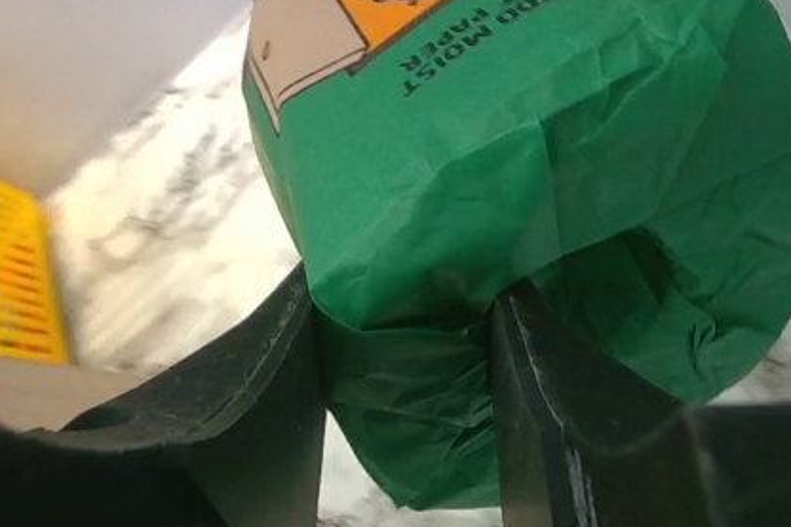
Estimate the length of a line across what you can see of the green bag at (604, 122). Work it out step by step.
Actual size ≈ 8.5 cm
Endpoints: (302, 254), (787, 44)
Apparent size = sqrt((787 - 302)^2 + (254 - 44)^2) = 529 px
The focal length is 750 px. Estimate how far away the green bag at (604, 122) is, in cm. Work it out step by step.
Depth = focal length * actual size / apparent size = 750 * 8.5 / 529 = 12.1 cm
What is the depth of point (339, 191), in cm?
12.1
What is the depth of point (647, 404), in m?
0.08
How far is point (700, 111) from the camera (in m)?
0.12
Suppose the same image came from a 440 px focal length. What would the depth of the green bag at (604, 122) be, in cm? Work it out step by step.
Depth = focal length * actual size / apparent size = 440 * 8.5 / 529 = 7.1 cm
